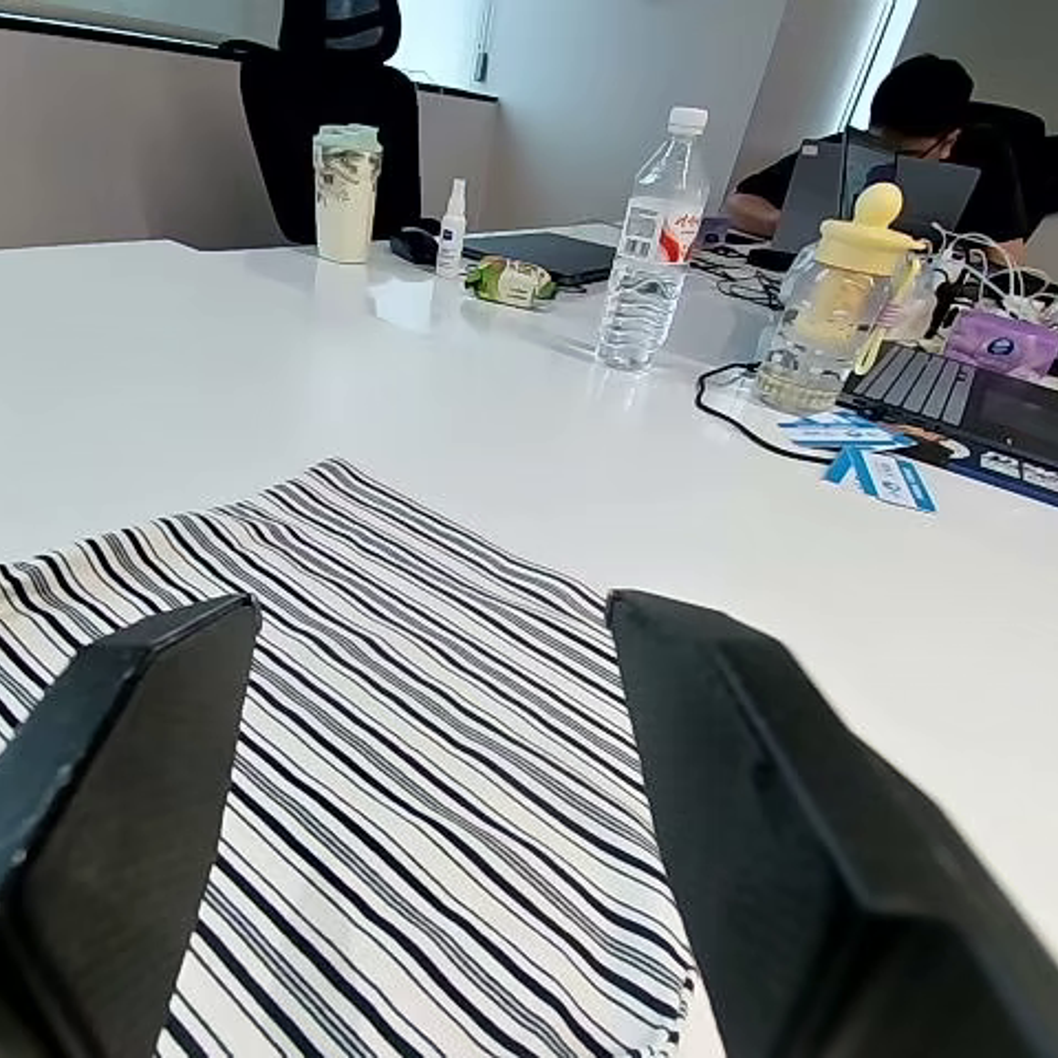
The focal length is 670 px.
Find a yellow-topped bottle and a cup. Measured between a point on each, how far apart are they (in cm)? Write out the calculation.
Yellow-topped bottle: at (829, 307), depth ≈ 61.7 cm
Cup: at (342, 197), depth ≈ 88.6 cm
Gap in the image plane ≈ 54.9 cm
Depth gap = 88.6 - 61.7 = 26.9 cm
Total distance = √(gap in the image plane² + depth gap²) = √(54.9² + 26.9²) = 61.1 cm
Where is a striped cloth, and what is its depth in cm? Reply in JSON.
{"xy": [400, 838], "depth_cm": 22.2}
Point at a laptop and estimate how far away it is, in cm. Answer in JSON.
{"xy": [975, 408], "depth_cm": 74.2}
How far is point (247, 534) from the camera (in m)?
0.353
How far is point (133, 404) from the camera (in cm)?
46.4
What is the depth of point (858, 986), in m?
0.052
